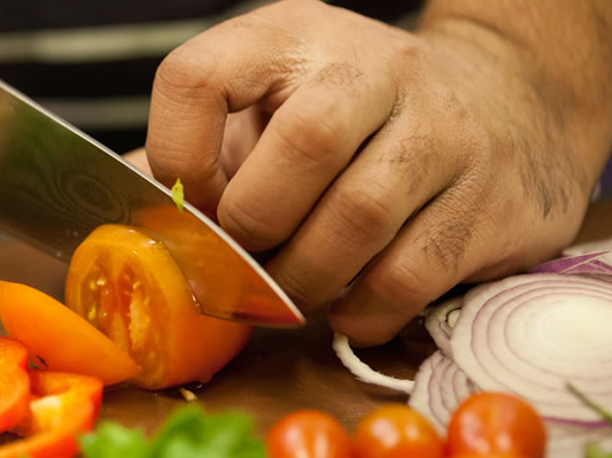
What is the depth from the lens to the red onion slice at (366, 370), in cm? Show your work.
Opposite edges: (332, 342), (411, 393)
True span across the view ≈ 2.9 cm
Span in the image = sqrt((411 - 332)^2 + (393 - 342)^2) = 94 px
Focal length ≈ 1760 px
Distance = focal length * true span / span in the image = 1760 * 2.9 / 94 = 54.3 cm
